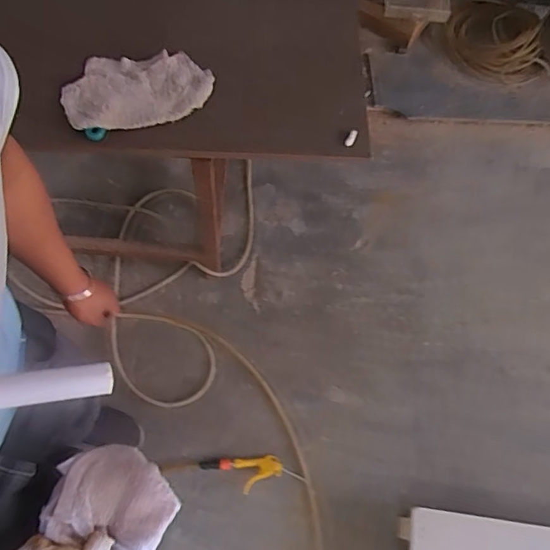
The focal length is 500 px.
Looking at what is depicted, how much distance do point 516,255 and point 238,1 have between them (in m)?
1.108

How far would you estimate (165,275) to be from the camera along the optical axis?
148.7cm

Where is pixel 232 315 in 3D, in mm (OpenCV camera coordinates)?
(-126, 118, 1481)

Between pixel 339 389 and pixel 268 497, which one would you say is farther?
pixel 339 389

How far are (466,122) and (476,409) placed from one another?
986 mm

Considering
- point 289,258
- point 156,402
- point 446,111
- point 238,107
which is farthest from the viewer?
point 446,111

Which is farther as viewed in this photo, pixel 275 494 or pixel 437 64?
pixel 437 64

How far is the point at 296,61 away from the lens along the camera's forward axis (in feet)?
3.749

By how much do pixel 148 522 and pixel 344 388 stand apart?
2.746 ft

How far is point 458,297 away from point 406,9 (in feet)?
3.171

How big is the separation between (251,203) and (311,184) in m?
0.206

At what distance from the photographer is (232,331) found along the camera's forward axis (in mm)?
1456

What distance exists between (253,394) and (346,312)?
0.363 meters

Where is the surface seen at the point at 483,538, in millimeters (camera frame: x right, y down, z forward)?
(492, 621, 1182)

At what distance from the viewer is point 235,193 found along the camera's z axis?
5.282 ft

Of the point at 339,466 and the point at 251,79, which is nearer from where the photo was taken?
the point at 251,79

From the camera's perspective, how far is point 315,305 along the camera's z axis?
1.490m

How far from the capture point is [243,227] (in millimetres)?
1588

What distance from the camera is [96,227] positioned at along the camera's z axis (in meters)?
1.561

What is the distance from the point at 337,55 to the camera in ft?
3.735

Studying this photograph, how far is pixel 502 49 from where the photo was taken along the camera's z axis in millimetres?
1751

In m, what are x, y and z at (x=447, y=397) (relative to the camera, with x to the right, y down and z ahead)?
(0.479, 0.340, 1.390)

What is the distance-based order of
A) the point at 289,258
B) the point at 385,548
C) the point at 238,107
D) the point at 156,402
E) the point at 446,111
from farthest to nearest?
1. the point at 446,111
2. the point at 289,258
3. the point at 156,402
4. the point at 385,548
5. the point at 238,107
